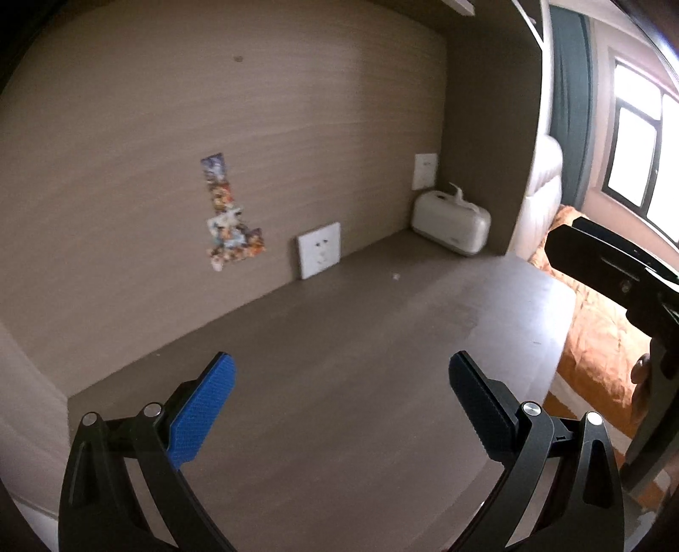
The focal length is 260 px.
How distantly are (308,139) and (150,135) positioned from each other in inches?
8.64

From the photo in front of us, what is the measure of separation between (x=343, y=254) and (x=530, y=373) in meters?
0.399

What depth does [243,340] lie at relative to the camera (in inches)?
14.07

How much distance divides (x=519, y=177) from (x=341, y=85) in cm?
40.1

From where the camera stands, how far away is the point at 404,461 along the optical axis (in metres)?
0.226

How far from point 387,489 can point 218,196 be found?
1.287 ft

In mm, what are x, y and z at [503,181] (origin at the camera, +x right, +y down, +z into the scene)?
(360, -224, 456)

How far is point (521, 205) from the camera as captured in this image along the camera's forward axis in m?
0.448

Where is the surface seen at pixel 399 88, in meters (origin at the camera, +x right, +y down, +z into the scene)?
(0.110, -0.361, 0.372)

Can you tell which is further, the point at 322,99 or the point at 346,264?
the point at 346,264

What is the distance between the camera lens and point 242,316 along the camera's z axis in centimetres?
39.6

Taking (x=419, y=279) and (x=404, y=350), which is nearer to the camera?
(x=404, y=350)

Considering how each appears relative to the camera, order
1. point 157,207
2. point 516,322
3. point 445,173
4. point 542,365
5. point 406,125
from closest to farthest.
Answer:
point 157,207 < point 542,365 < point 516,322 < point 406,125 < point 445,173

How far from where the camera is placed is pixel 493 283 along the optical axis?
45.2cm

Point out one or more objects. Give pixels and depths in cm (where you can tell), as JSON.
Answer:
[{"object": "brown desk", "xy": [340, 361], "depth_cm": 33.3}, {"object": "orange bedspread", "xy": [603, 340]}, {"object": "wall socket", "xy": [319, 249], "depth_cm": 45.0}, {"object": "white tissue box", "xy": [452, 223], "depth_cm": 50.6}]

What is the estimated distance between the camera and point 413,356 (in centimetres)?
33.6

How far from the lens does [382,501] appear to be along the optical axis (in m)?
0.193

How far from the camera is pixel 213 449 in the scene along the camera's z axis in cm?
23.0
